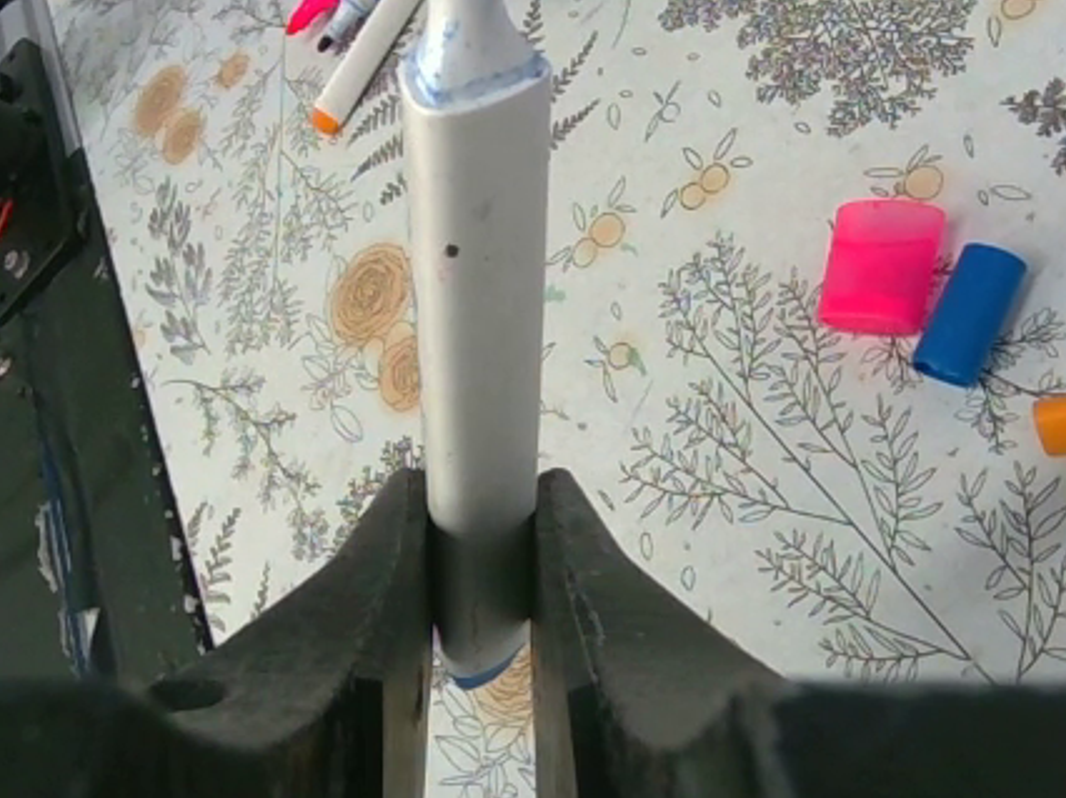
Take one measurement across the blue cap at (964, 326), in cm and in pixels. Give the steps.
Real size: about 3.3 cm
Endpoints: (939, 379), (1001, 251)
Size in pixels = sqrt((1001 - 939)^2 + (379 - 251)^2) = 142 px
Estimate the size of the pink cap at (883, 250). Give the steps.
Real size: about 3.3 cm
Endpoints: (869, 333), (893, 200)
Size in pixels = sqrt((893 - 869)^2 + (333 - 200)^2) = 135 px
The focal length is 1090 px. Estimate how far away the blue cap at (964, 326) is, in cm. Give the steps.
Distance = focal length * real size / size in pixels = 1090 * 3.3 / 142 = 25.3 cm
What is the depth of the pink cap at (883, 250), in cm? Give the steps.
Distance = focal length * real size / size in pixels = 1090 * 3.3 / 135 = 26.6 cm
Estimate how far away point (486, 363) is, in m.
0.11
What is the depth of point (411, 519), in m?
0.12
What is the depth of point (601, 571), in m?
0.10
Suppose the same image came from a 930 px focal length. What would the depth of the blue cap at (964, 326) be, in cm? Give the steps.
Distance = focal length * real size / size in pixels = 930 * 3.3 / 142 = 21.6 cm
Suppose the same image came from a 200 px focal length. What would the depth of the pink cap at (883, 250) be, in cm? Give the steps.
Distance = focal length * real size / size in pixels = 200 * 3.3 / 135 = 4.9 cm
